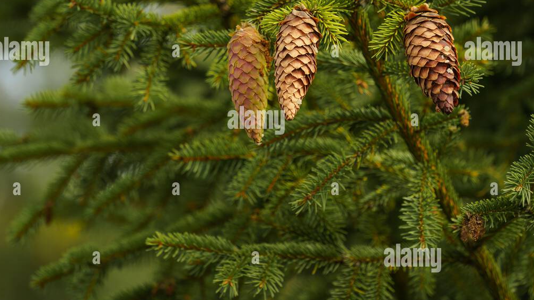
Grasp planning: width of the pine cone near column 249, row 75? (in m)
0.035 metres.
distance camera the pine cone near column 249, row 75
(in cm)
78.0 centimetres.
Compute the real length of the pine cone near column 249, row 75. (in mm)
108 millimetres.
